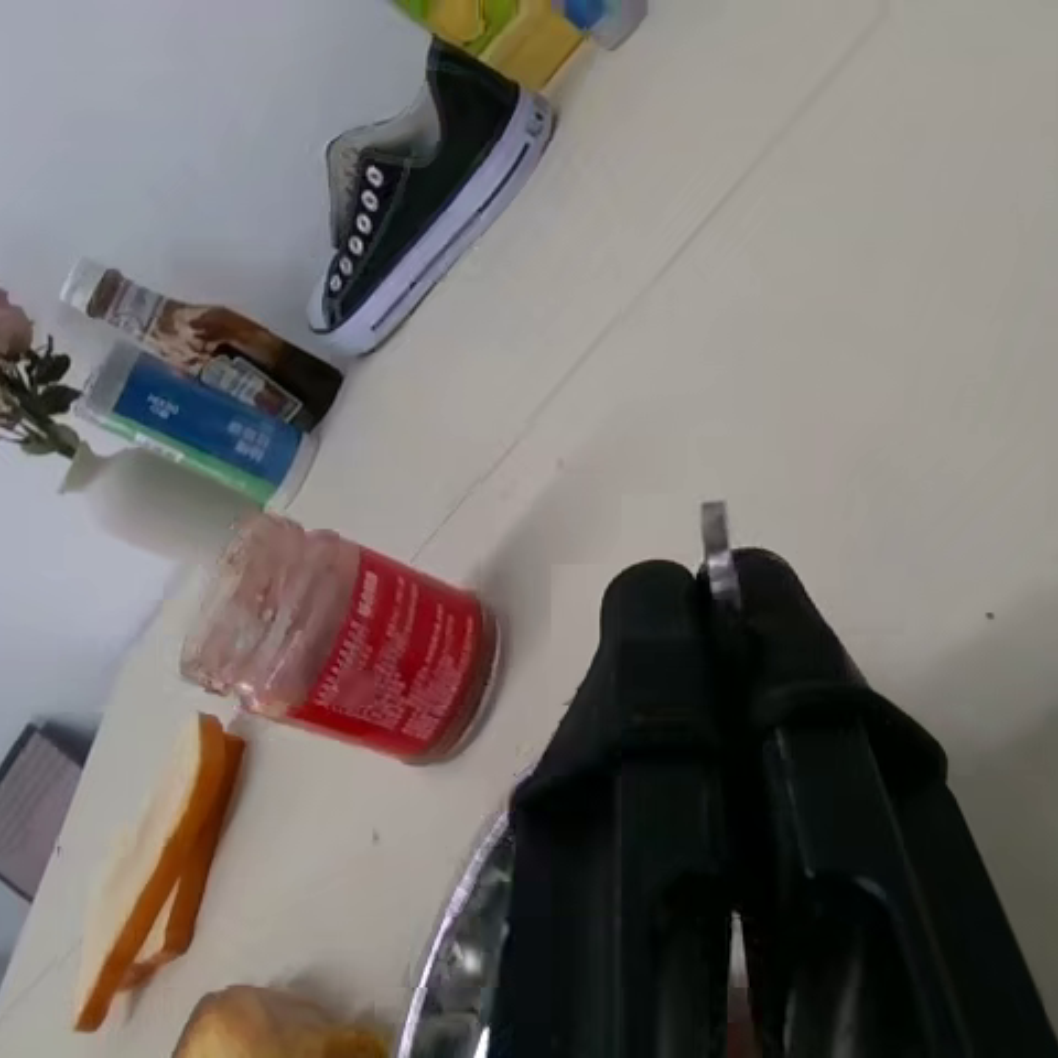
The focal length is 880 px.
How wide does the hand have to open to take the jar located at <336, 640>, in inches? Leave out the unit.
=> 2.1
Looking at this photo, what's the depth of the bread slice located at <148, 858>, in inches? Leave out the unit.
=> 16.3
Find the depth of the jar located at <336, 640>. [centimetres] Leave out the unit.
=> 24.1
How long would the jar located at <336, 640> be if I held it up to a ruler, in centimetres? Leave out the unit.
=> 8.5
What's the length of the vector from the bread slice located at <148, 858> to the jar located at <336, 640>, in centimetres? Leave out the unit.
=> 25.9
